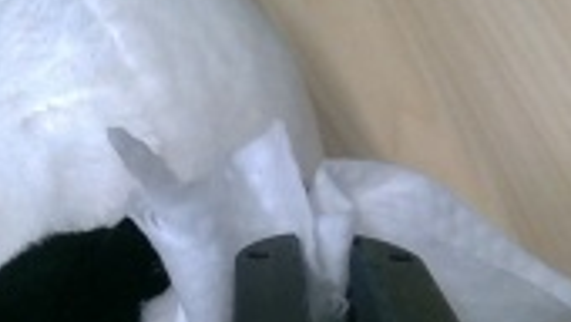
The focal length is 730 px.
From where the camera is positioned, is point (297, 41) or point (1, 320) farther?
point (297, 41)

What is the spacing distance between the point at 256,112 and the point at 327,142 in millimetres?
123

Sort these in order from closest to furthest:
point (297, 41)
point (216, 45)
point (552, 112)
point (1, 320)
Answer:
point (1, 320) → point (216, 45) → point (552, 112) → point (297, 41)

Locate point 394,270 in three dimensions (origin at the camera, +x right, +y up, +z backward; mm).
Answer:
(14, -14, -91)

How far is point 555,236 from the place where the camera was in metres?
0.256

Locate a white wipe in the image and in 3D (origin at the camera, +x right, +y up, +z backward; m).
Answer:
(475, 263), at (0.029, -0.016, -0.113)

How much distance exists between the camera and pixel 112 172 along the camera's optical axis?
0.469 feet

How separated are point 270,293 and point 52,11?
0.093m

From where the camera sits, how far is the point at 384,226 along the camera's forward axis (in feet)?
0.374

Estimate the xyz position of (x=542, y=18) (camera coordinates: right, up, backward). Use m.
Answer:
(0.098, 0.054, -0.293)

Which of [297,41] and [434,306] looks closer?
[434,306]

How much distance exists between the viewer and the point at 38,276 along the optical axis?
13.6 cm

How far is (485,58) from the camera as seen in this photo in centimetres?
28.8

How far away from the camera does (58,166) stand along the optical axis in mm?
144

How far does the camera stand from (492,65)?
28.7 centimetres

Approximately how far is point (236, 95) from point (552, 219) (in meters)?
0.149

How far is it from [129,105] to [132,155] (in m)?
0.029

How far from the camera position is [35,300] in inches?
5.22
